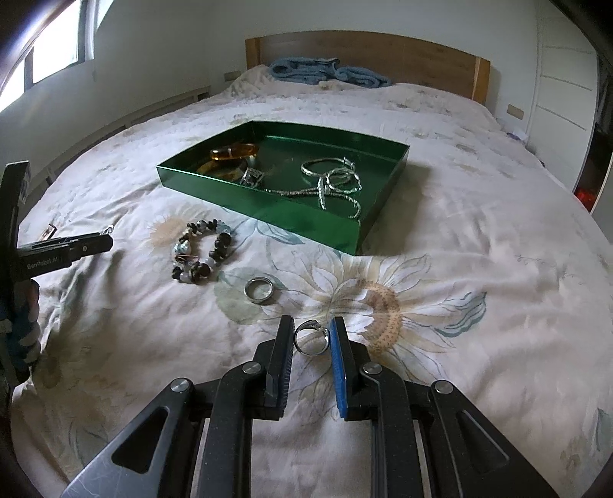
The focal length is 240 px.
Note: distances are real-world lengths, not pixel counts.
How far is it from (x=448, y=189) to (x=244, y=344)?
28.7 cm

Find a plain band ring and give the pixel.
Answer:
(259, 290)

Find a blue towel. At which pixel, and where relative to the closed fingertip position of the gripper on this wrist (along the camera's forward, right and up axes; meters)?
(326,71), offset (0.957, 0.081, 1.181)

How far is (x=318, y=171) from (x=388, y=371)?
0.262m

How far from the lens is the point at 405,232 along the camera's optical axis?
200mm

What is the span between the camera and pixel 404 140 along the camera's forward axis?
1.301 ft

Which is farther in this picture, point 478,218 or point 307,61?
point 307,61

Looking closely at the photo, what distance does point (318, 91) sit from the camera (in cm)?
106.7

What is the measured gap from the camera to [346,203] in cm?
23.6

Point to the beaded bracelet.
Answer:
(201, 251)

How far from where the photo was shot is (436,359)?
0.119m

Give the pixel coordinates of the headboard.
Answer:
[368, 54]

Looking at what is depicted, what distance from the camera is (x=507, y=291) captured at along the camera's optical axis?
147mm

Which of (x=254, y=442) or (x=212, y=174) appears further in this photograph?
(x=212, y=174)

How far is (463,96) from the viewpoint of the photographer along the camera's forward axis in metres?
1.114

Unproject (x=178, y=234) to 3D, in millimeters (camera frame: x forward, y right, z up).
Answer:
(205, -132, 26)

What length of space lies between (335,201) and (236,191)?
0.100 metres

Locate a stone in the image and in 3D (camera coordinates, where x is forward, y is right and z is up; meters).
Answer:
[312,339], at (0.136, 0.000, -0.047)

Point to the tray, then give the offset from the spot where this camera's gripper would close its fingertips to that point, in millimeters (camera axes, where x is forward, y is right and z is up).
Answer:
(268,213), offset (79, -41, 80)

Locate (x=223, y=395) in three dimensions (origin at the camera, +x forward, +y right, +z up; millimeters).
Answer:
(62, -28, -43)

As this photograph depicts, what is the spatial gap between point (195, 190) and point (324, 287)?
7.69 inches

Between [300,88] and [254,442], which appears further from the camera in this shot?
[300,88]

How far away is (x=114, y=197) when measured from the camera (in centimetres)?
28.1
